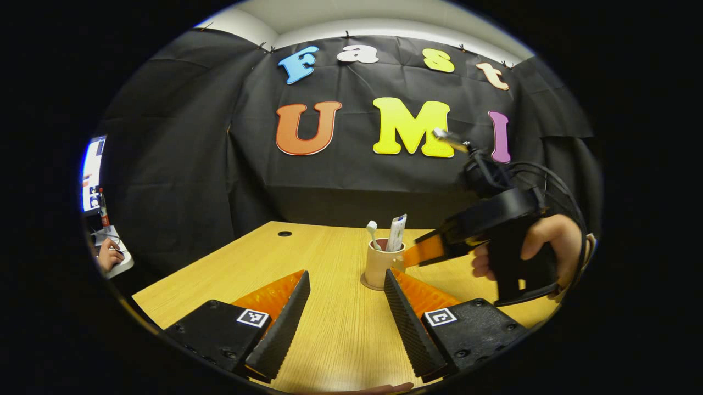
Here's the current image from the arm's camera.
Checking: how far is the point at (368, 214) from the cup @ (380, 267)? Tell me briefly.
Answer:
About 405 mm, straight-line.
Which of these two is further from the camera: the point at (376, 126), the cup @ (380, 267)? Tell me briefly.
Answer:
Looks like the point at (376, 126).
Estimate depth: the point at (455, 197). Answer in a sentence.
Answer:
Its depth is about 660 mm.
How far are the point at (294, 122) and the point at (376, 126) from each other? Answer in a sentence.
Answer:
I'd say 346 mm.
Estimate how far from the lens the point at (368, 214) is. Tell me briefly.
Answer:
About 690 mm.
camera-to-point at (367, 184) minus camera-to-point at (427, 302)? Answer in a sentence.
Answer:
It's 586 mm deeper.
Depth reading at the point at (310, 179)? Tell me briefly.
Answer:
672 mm, roughly.
